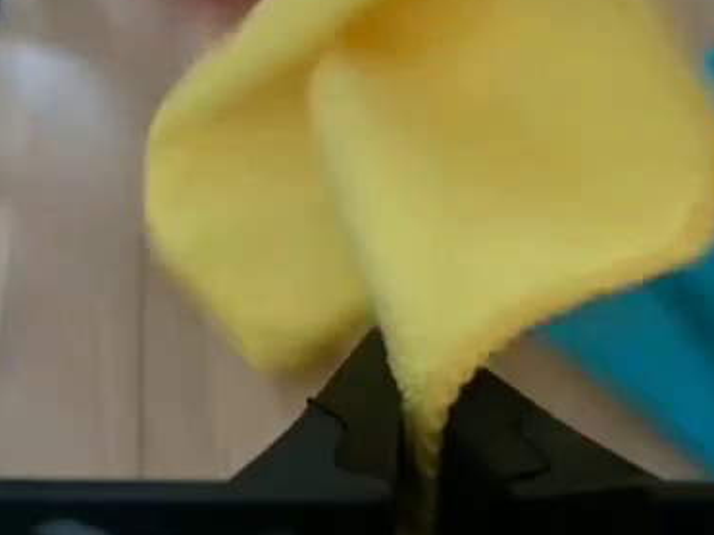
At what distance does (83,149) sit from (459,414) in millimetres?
265

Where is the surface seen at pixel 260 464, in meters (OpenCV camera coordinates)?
(-0.009, 0.019, 0.061)

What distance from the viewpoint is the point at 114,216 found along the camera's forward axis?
0.256m

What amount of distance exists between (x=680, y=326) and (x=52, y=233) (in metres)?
0.238

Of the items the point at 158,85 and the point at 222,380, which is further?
the point at 158,85

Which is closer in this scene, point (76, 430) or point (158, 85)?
point (76, 430)

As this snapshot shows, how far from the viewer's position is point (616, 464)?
0.204 feet

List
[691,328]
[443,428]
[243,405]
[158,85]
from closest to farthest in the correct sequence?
1. [443,428]
2. [691,328]
3. [243,405]
4. [158,85]

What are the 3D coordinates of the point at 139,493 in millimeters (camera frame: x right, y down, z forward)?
(-12, 13, 35)

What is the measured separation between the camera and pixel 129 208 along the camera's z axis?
255 mm

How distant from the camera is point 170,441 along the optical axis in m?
0.197

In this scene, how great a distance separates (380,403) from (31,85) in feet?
1.095

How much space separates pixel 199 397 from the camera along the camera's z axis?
202 millimetres

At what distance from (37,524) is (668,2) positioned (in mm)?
247

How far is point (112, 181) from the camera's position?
0.268m

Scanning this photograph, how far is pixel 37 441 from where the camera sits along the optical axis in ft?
0.699

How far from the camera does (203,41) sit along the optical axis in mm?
299

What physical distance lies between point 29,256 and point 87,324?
0.055m

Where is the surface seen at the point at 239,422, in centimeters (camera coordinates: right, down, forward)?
(-3.6, 4.7, 19.3)

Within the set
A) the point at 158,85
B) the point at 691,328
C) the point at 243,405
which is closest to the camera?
the point at 691,328

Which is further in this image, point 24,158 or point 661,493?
point 24,158

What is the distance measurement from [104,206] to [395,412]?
223 millimetres

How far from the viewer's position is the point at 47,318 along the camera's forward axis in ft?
0.788
